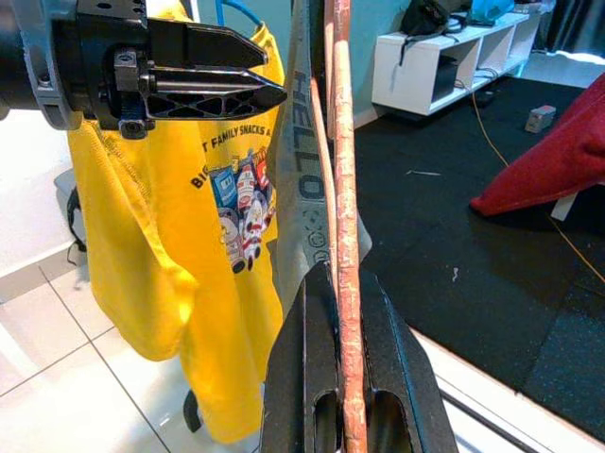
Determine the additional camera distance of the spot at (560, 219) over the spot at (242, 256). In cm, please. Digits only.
80.2
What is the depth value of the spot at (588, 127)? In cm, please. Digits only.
107.7
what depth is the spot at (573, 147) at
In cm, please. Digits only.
111.2
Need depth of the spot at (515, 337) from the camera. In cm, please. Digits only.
98.2
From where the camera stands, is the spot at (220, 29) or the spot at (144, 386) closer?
spot at (220, 29)
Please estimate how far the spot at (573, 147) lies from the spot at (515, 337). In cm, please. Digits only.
58.0
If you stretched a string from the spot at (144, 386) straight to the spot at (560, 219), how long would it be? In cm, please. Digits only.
142.1
